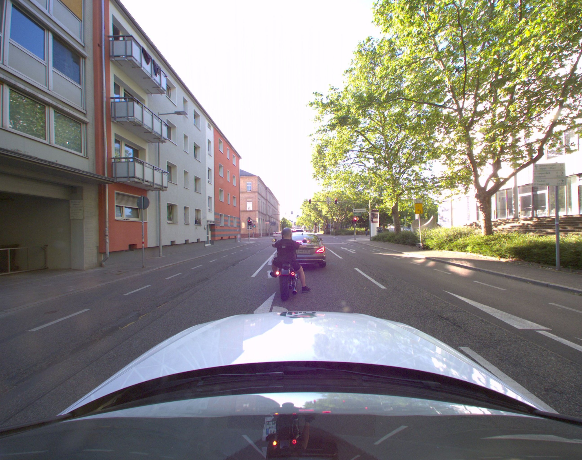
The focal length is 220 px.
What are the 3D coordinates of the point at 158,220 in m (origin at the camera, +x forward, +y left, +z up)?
(13.25, 8.33, 0.47)

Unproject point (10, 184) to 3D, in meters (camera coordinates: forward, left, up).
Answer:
(7.05, 9.20, 1.39)

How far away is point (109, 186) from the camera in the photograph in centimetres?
987

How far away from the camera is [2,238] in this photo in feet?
29.9

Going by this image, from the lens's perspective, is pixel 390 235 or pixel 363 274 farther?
pixel 390 235

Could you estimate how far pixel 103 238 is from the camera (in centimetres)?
951

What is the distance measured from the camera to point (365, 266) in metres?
8.90

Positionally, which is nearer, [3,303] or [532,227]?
[3,303]

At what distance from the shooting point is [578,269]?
6799 mm

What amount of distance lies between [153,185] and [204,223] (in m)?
8.81

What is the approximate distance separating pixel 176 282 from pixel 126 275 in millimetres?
2992

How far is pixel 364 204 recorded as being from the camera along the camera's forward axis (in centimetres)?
5045

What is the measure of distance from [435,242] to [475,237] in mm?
2410

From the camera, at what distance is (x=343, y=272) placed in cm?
761

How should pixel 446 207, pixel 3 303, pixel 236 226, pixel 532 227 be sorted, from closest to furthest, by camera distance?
1. pixel 3 303
2. pixel 532 227
3. pixel 236 226
4. pixel 446 207

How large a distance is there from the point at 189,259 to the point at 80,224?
493cm

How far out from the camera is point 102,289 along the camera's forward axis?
20.9 feet

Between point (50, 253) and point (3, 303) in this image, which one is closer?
point (3, 303)

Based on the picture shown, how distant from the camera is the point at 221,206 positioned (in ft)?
79.6

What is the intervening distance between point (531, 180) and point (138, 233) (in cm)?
1689

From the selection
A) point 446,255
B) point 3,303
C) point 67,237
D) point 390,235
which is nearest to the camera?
point 3,303

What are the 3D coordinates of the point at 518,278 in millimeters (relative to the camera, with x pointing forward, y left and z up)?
(6708, -6870, -1503)

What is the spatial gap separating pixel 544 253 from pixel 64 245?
61.1 ft
